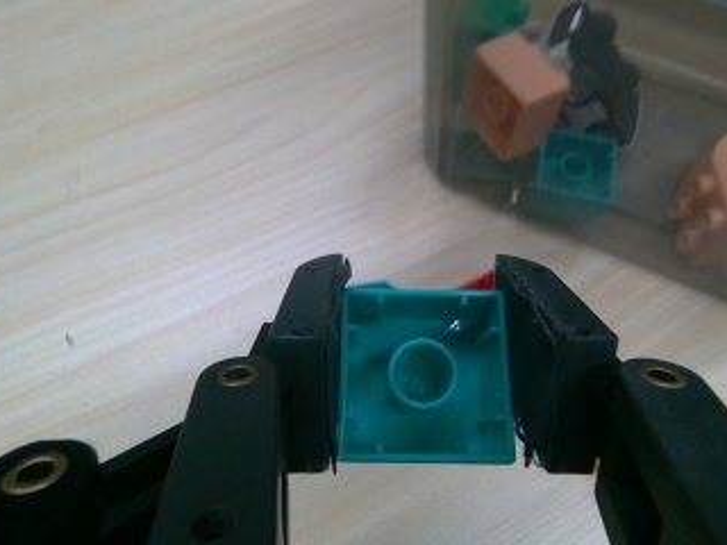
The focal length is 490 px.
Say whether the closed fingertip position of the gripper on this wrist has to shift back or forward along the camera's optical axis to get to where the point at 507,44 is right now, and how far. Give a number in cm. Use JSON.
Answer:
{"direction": "forward", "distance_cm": 6.3}

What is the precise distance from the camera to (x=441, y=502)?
0.581ft

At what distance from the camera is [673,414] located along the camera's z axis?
2.47 inches

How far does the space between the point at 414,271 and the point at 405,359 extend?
126mm

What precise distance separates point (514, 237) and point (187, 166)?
15.9 cm

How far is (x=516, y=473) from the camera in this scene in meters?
0.181

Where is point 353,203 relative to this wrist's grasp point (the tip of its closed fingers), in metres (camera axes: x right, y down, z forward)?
(-0.017, -0.040, 0.118)

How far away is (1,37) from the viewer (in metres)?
0.283

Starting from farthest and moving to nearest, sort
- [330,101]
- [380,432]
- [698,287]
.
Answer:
[330,101], [698,287], [380,432]

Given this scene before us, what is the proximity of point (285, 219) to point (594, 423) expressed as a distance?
17.5cm

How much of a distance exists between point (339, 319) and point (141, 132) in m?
0.208

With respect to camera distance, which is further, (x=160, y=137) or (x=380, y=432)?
(x=160, y=137)

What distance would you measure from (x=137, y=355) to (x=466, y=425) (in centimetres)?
15.8

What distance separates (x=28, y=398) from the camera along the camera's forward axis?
19.6cm

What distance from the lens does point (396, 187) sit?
23.4cm

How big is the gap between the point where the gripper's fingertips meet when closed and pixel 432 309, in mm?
18

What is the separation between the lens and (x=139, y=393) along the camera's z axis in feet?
0.643

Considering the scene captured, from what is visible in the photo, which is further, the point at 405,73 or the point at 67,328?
the point at 405,73

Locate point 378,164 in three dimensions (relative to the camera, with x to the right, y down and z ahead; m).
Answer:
(0.007, -0.053, 0.240)

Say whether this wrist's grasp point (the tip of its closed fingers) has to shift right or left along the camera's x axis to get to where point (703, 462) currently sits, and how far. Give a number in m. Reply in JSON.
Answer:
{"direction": "right", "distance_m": 0.026}

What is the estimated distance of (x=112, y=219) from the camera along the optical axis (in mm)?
230

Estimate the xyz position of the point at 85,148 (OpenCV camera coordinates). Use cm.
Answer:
(-13.8, -6.2, 24.8)

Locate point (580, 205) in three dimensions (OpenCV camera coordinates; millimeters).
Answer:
(90, -28, 202)

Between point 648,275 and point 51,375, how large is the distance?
254mm

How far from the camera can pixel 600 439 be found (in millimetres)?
76

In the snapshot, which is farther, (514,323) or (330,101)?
(330,101)

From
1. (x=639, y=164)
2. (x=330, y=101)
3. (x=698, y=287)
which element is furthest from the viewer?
(x=330, y=101)
